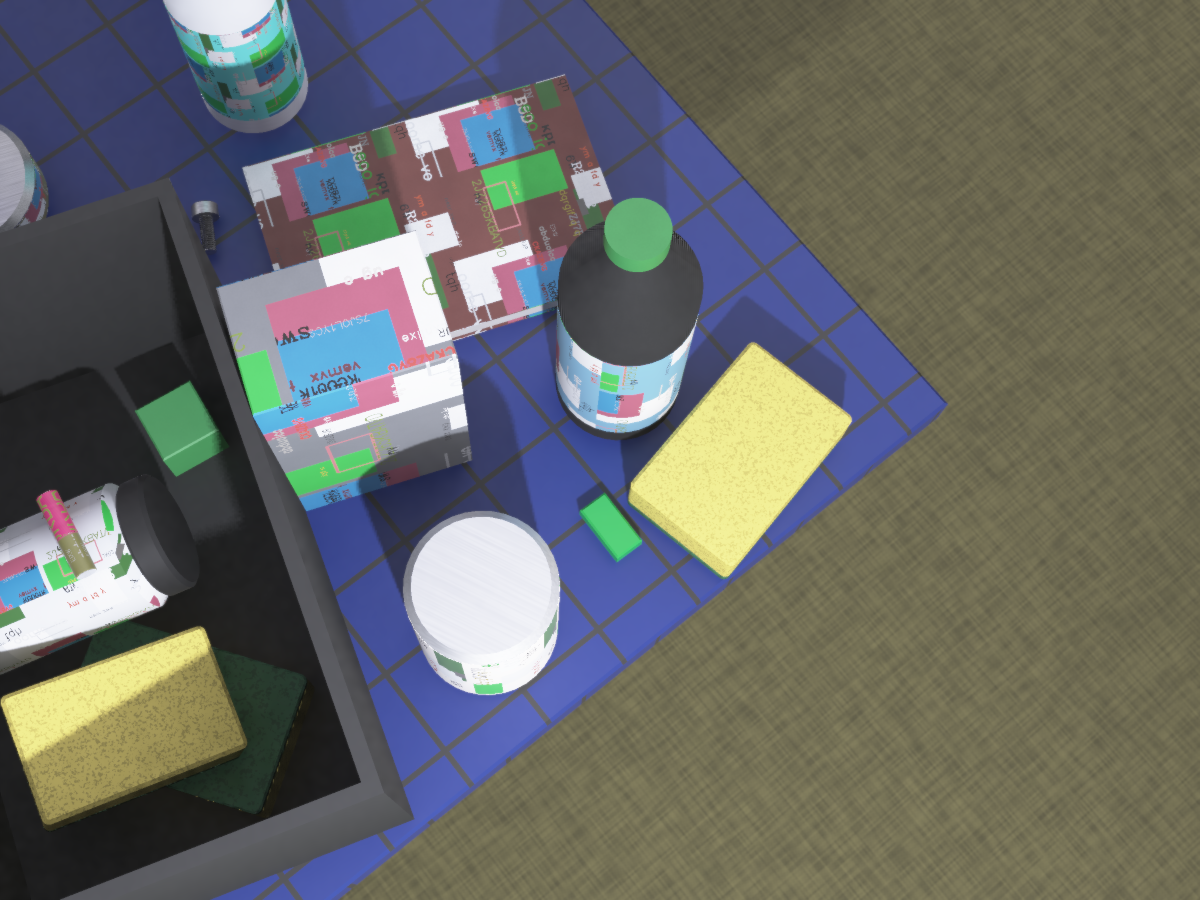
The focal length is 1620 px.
Need the closer of pixel (x=961, y=551) and the battery located at (x=66, y=534) to the camera.
a) pixel (x=961, y=551)
b) the battery located at (x=66, y=534)
b
Need the closer of the sponge located at (x=738, y=460) and pixel (x=177, y=879) to the camera.
a) the sponge located at (x=738, y=460)
b) pixel (x=177, y=879)
b
Please report the distance between the lens and the jar located at (x=124, y=579).
a) 77.3 centimeters
b) 231.8 centimeters
c) 133.8 centimeters
d) 401.5 centimeters
a
How distant is the sponge located at (x=738, y=460) from the jar located at (x=124, y=579)?
a) 84.3 centimeters
b) 137.4 centimeters
c) 51.8 centimeters
d) 31.8 centimeters
d
